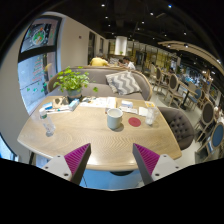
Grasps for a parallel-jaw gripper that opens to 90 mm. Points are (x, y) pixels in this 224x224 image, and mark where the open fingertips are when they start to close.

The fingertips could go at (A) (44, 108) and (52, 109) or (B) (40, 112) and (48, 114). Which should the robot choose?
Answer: B

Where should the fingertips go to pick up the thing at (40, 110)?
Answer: [[40, 118], [47, 110]]

